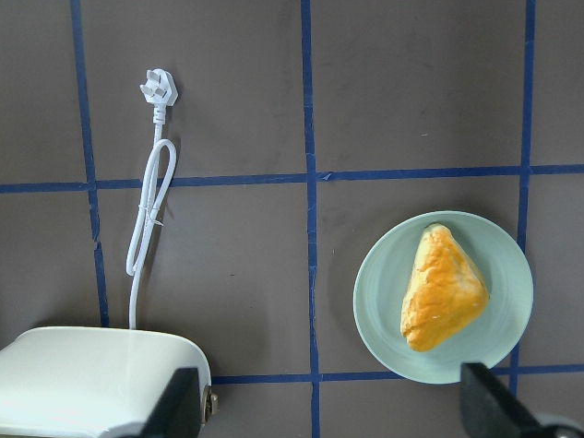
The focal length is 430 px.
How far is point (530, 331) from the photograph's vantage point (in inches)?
19.55

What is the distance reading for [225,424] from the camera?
522 mm

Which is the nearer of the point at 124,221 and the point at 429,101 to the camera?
the point at 429,101

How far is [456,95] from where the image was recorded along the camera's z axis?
0.454 m

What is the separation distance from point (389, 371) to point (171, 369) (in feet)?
0.825

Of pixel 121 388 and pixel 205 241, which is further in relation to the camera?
pixel 205 241

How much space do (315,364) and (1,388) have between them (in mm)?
312

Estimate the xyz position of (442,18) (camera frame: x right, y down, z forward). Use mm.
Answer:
(157, -209, 441)

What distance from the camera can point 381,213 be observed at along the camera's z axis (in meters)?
0.477

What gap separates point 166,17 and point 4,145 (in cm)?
22.8

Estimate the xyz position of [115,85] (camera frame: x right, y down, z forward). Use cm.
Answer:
(-18.9, -14.3, 45.9)

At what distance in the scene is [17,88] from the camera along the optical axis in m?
0.461

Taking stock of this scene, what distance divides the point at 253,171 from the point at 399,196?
166 millimetres

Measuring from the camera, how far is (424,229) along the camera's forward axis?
0.465 m

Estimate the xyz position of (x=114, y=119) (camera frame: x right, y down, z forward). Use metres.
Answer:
(-0.192, -0.108, 0.465)

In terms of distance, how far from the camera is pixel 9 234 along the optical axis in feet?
1.605

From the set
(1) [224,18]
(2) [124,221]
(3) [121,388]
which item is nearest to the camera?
(3) [121,388]

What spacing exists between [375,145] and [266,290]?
0.206 metres

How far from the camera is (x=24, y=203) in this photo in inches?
19.01

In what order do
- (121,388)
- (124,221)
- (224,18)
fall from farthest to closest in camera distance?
(124,221), (224,18), (121,388)

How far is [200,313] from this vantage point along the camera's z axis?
500mm

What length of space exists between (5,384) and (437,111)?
49.3 centimetres

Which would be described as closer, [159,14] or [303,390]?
[159,14]
